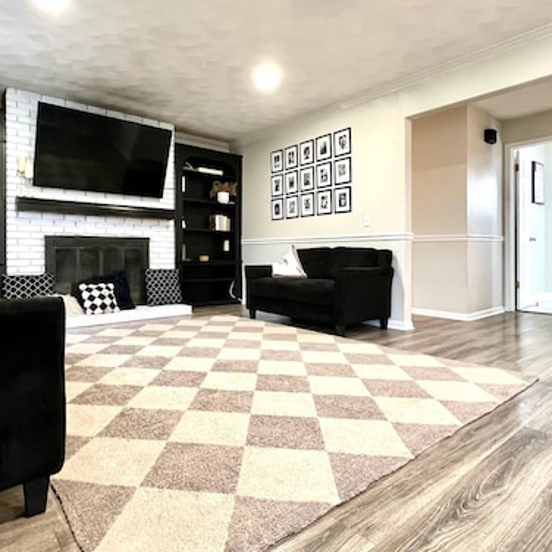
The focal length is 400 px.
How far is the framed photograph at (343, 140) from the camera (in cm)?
447.7
